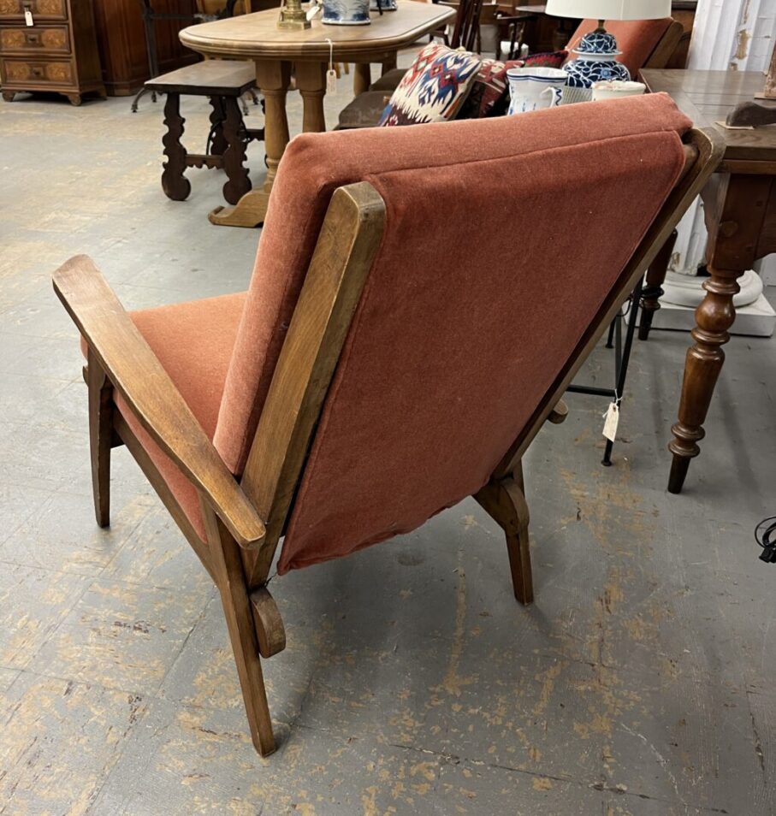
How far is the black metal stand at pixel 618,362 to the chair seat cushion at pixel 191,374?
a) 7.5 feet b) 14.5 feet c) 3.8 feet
c)
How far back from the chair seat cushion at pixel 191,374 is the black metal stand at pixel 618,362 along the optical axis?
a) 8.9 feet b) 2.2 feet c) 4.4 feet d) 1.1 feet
b)
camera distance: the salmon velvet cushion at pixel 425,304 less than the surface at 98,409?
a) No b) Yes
b)
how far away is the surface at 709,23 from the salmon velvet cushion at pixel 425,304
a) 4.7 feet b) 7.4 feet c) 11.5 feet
b)
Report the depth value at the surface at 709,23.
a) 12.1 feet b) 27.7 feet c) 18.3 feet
a)
